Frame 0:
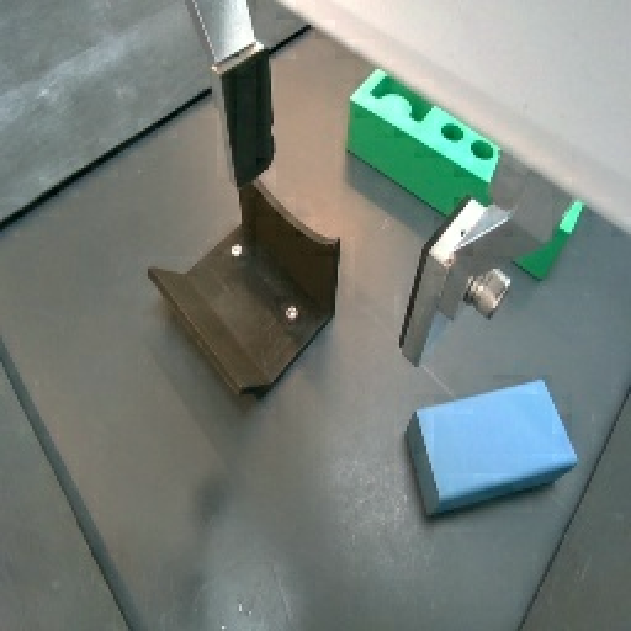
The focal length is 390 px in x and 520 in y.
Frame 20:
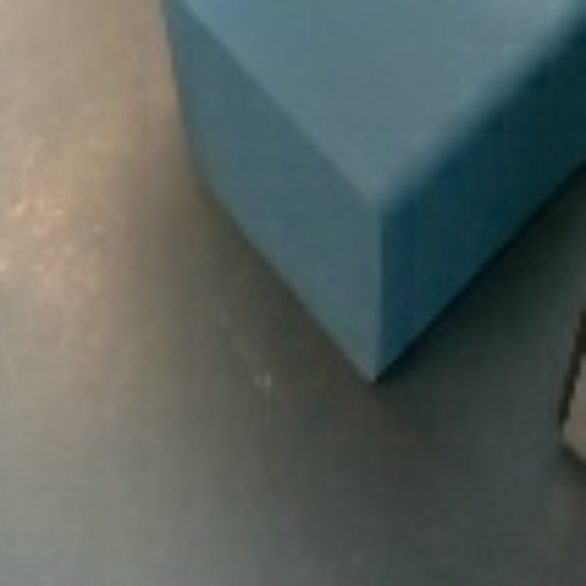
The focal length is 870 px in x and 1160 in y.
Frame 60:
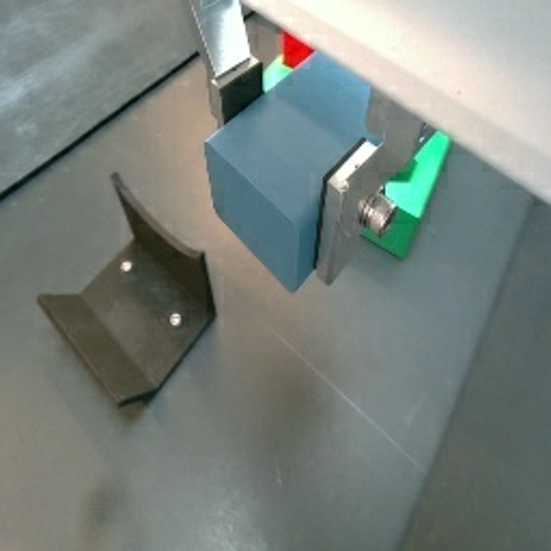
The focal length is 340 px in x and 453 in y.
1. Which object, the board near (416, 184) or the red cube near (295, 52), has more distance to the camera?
red cube
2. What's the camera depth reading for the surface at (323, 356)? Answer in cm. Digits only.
30.9
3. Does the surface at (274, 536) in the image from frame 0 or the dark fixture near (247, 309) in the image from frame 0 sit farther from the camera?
dark fixture near (247, 309) in the image from frame 0
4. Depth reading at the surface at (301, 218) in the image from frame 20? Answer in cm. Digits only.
12.9
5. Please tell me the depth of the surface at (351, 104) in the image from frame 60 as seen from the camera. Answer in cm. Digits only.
13.4
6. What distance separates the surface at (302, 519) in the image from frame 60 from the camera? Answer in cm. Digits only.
24.9
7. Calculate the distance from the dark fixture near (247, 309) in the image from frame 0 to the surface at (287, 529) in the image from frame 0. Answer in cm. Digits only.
14.0
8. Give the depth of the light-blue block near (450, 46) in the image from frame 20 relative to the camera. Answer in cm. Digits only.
12.2
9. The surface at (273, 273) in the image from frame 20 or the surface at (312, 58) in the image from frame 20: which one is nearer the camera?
surface at (312, 58) in the image from frame 20
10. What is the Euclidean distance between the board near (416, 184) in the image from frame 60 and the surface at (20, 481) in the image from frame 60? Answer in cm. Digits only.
40.1
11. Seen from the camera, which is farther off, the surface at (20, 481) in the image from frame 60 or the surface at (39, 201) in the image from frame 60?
surface at (39, 201) in the image from frame 60
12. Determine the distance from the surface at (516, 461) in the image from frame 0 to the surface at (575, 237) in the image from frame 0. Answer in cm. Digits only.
22.6
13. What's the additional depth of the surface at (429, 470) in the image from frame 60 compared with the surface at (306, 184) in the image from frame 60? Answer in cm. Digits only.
14.8
